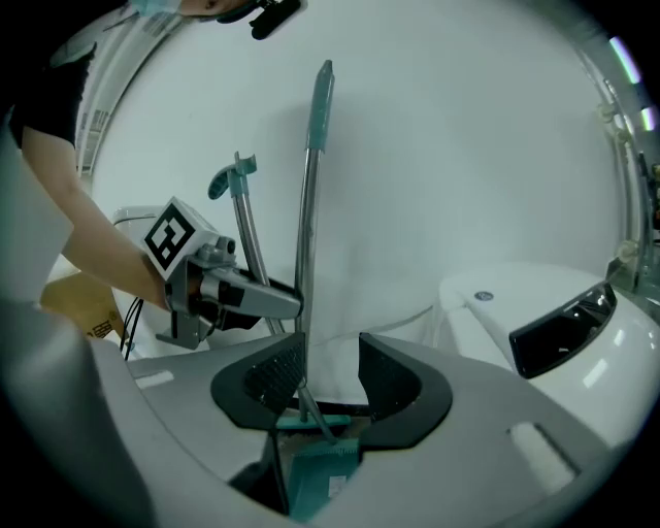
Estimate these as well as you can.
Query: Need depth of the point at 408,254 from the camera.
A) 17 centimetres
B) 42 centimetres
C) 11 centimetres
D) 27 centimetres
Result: D) 27 centimetres
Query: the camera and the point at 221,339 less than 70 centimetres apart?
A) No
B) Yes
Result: B) Yes
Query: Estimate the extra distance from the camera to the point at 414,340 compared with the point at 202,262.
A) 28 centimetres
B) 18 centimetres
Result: B) 18 centimetres
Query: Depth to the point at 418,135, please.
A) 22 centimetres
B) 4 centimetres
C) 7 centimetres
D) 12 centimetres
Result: A) 22 centimetres
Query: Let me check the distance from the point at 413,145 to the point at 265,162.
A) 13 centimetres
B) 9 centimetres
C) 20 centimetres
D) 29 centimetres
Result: D) 29 centimetres
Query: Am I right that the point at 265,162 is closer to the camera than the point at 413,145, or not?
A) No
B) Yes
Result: A) No
